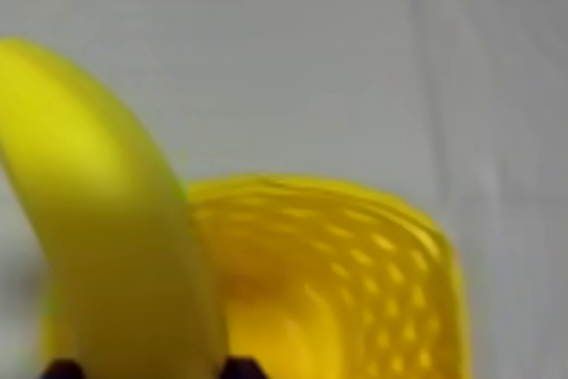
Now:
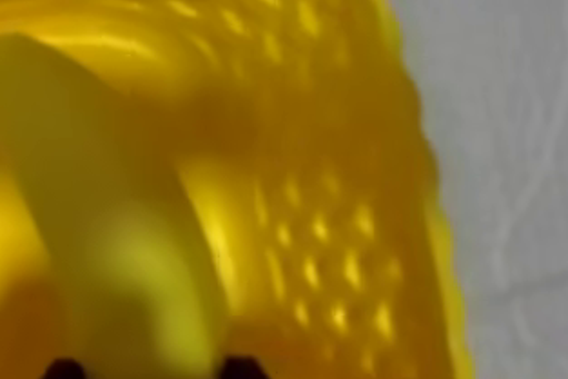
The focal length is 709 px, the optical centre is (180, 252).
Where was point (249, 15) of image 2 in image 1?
[378, 282]
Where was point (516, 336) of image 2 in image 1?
out of view
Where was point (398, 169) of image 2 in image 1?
out of view
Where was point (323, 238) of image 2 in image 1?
out of view
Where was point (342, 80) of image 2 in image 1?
[428, 334]
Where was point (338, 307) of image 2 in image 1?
out of view
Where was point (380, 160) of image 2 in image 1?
out of view
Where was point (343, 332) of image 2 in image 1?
out of view
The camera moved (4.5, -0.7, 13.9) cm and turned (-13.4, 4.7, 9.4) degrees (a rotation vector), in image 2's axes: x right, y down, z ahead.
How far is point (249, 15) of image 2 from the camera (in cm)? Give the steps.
In image 1: (378, 282)
Lens distortion: too large to triangulate
Estimated depth ~ 21.1 cm
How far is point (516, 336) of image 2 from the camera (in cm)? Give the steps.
In image 1: out of view, so can't triangulate
Estimated depth ~ 27.4 cm
